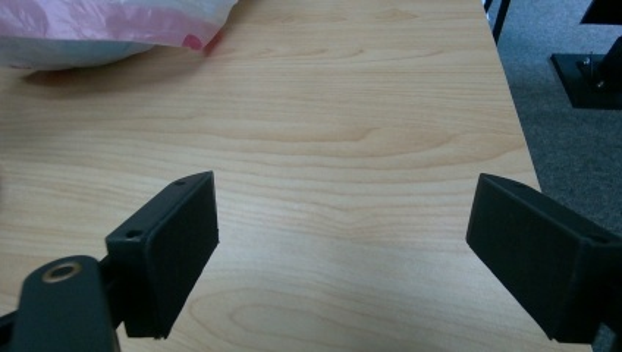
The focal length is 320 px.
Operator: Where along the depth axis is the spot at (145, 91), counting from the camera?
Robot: Maybe 26.8 centimetres.
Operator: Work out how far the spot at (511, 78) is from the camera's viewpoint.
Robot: That's 114.0 centimetres.
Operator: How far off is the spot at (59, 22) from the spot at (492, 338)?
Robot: ~29.9 centimetres
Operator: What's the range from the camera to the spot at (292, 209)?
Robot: I'd say 18.0 centimetres.
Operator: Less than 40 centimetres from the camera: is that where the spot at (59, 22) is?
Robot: Yes.
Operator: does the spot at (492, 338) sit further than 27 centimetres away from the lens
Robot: No.
